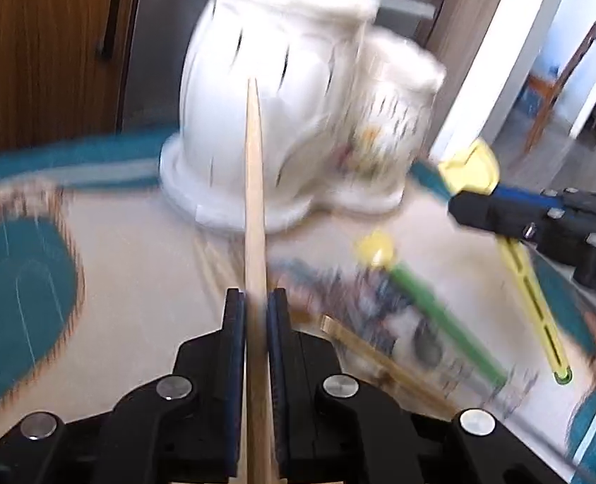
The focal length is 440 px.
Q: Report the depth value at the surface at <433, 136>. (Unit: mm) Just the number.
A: 1258
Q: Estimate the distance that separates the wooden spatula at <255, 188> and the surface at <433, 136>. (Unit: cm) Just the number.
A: 122.5
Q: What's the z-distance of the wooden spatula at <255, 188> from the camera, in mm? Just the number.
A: 152
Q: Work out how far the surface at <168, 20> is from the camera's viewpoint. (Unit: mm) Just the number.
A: 402
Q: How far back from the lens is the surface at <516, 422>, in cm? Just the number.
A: 22.3
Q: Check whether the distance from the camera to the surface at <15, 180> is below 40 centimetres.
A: yes
